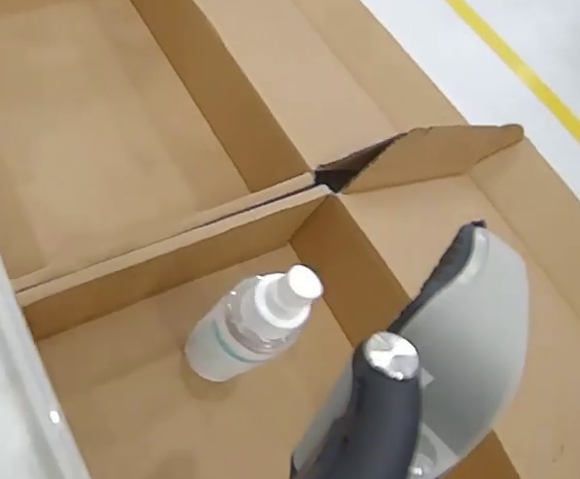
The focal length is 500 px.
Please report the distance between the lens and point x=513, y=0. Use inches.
73.9 inches.
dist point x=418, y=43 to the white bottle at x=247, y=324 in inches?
59.9 inches.
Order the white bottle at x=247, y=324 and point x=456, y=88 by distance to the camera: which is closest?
The white bottle at x=247, y=324.
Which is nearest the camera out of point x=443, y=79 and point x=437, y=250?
Point x=437, y=250.
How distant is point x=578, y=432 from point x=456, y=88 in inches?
51.7 inches.
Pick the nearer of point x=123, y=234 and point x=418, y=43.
Point x=123, y=234.
